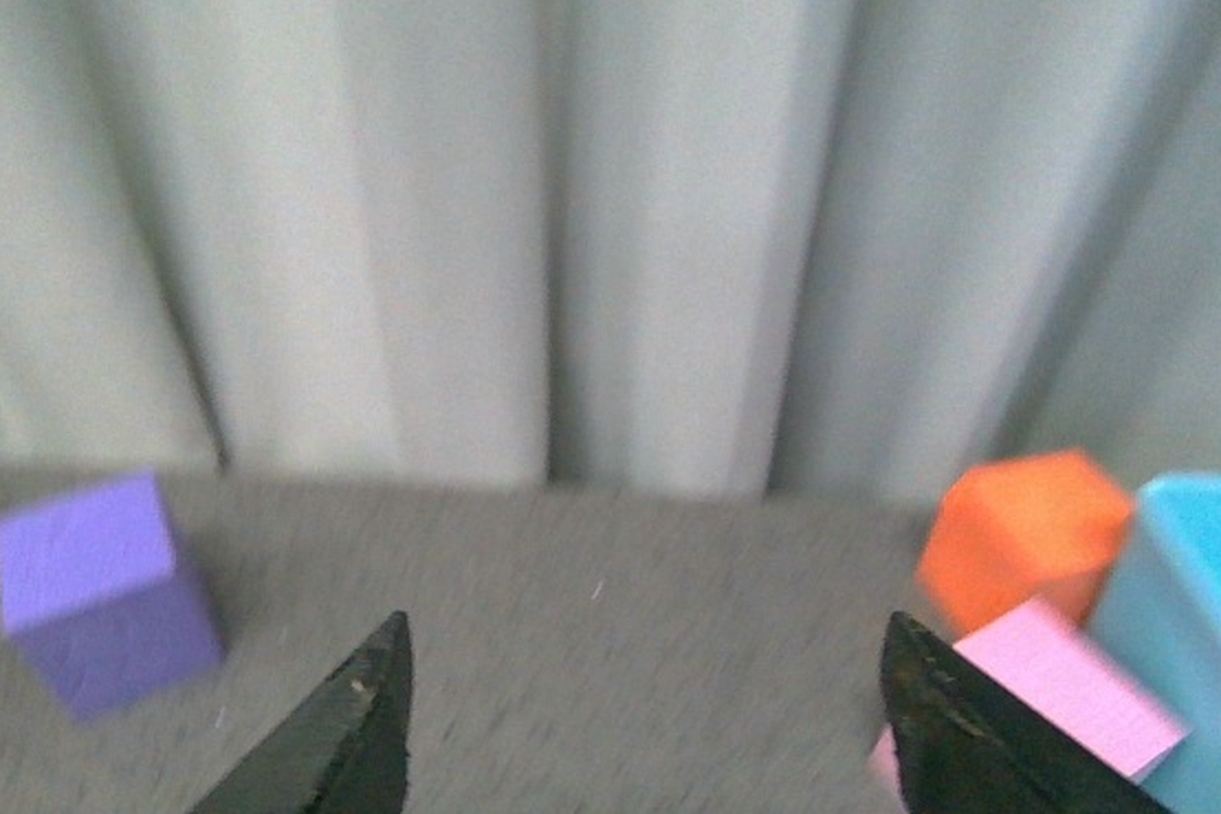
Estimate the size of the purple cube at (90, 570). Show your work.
Real span ≈ 9.3 cm
Endpoints: (65, 495), (133, 699)
Span in the image = √((133 - 65)² + (699 - 495)²) = 215 px
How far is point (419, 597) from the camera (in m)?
0.425
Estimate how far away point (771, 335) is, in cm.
39.9
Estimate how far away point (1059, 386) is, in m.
0.419
